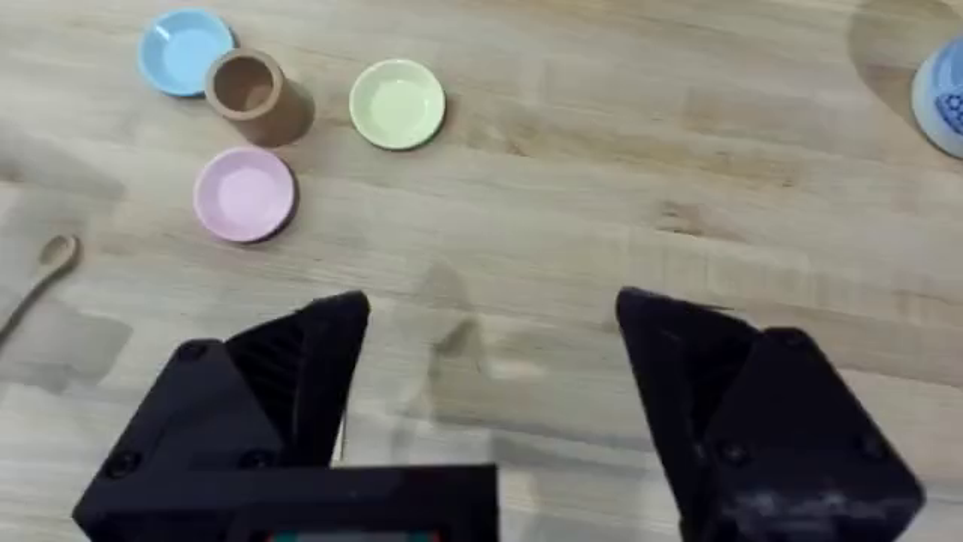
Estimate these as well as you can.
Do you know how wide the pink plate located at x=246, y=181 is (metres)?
~0.080 m

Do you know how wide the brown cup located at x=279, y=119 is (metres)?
~0.051 m

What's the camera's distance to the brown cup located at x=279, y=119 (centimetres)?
~42.8 cm

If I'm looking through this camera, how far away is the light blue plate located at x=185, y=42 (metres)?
~0.471 m

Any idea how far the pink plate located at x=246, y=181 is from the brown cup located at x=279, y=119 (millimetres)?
~62 mm

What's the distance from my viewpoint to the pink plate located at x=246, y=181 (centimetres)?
~45.2 cm

